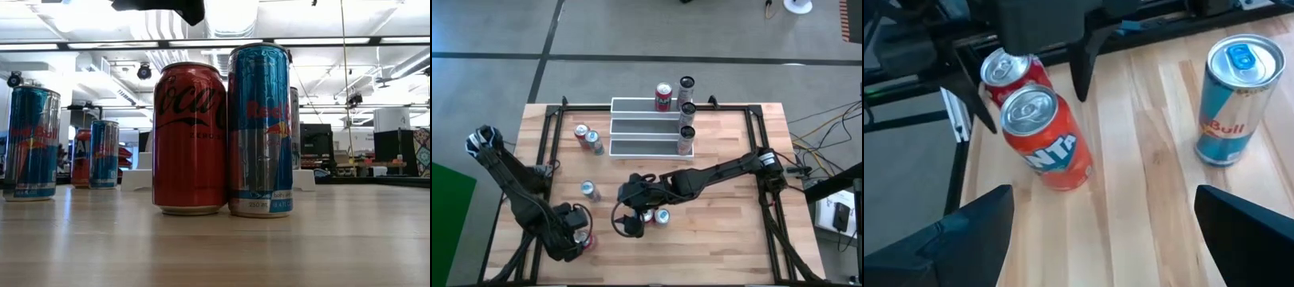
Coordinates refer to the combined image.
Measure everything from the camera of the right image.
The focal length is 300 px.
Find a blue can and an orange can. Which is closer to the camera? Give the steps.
Blue can: pixel (1236, 102), depth: about 22.2 cm
Orange can: pixel (1044, 138), depth: about 25.2 cm
Depths: 22.2 < 25.2
Answer: blue can
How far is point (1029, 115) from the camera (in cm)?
25.6
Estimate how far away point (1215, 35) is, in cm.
40.7
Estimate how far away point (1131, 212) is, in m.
0.320
